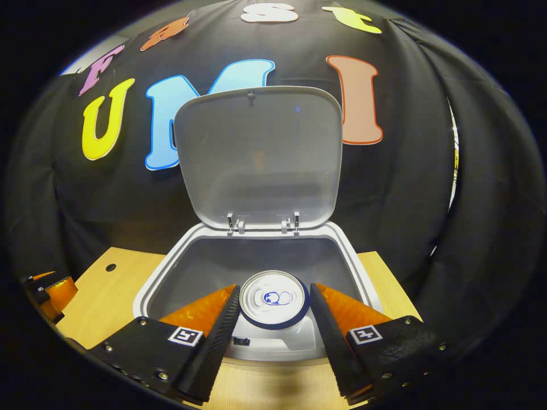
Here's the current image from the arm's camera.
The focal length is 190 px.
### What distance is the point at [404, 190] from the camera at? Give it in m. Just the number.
0.479

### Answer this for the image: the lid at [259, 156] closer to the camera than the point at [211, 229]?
yes

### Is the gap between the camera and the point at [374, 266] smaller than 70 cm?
yes

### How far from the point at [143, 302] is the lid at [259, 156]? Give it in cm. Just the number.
19.8

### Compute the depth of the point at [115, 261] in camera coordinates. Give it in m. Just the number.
0.497

